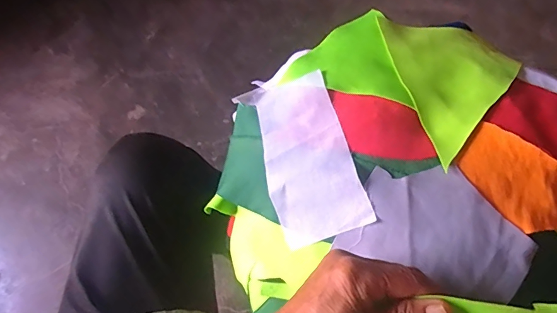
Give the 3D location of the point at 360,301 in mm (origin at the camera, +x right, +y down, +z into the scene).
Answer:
(50, 88, 257)

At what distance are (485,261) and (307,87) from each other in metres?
0.219

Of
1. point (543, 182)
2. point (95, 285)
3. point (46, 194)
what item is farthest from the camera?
point (46, 194)

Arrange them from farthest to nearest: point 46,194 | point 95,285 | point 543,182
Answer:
point 46,194
point 95,285
point 543,182

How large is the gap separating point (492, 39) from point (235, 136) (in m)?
0.839

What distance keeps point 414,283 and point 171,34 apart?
3.122 feet

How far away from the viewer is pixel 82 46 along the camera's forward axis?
42.92 inches

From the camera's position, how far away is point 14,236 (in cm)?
91.7

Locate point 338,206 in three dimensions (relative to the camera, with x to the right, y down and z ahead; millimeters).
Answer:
(51, 42, 359)

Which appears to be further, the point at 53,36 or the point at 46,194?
the point at 53,36

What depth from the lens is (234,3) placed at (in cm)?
108.9

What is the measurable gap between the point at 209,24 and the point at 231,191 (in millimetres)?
748

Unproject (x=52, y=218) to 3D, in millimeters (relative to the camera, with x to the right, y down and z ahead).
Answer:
(-466, 128, 927)

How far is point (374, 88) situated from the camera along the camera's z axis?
400mm

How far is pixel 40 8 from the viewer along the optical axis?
3.472 feet

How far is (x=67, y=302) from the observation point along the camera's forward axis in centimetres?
42.8

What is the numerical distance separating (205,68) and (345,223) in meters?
0.708

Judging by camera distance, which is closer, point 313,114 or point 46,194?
point 313,114

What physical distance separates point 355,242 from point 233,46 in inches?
30.01

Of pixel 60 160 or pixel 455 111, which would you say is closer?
pixel 455 111

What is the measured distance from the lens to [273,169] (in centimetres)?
39.5

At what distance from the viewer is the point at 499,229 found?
0.330 m

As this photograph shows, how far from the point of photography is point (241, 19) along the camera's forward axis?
1.063 m
